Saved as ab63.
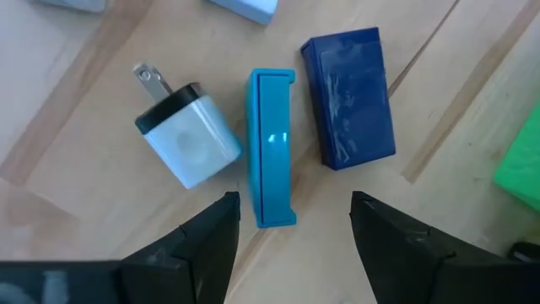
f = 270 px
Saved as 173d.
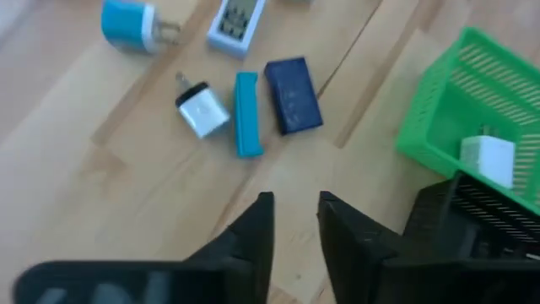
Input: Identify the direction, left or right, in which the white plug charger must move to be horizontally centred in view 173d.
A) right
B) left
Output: B) left
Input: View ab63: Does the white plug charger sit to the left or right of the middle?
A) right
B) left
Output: B) left
